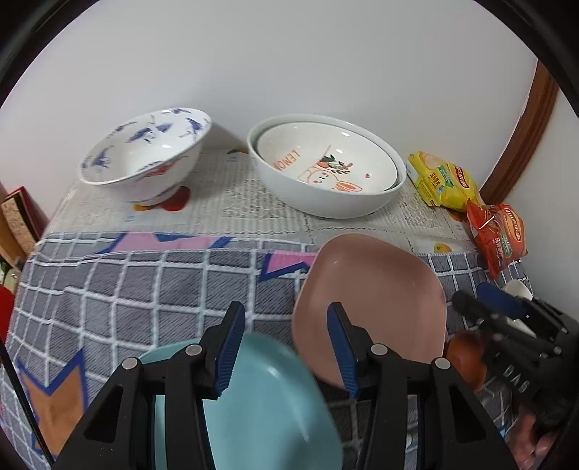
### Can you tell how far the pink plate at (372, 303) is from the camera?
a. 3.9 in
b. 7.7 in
b

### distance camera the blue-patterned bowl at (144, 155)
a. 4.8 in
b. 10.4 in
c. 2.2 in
b

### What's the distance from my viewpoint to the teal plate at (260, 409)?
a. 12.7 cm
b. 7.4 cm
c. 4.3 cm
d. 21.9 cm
a

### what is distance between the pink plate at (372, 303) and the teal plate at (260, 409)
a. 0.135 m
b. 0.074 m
a

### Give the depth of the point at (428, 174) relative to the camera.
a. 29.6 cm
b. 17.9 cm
a

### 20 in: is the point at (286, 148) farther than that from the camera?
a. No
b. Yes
a

